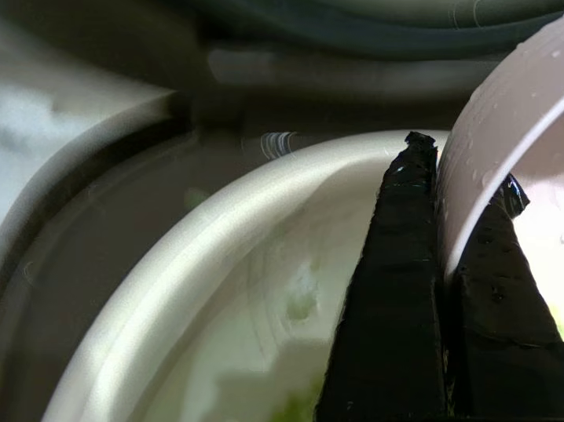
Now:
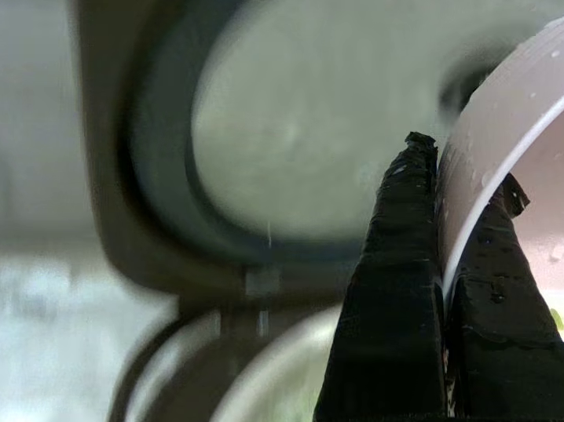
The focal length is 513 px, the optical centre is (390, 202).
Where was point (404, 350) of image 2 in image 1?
on the gripper
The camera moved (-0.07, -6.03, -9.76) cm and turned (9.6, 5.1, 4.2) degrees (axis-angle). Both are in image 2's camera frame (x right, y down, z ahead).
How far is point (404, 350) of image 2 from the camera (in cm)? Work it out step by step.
Match in image 1: it moves with the camera, so can't triangulate
Estimated depth: about 7.5 cm
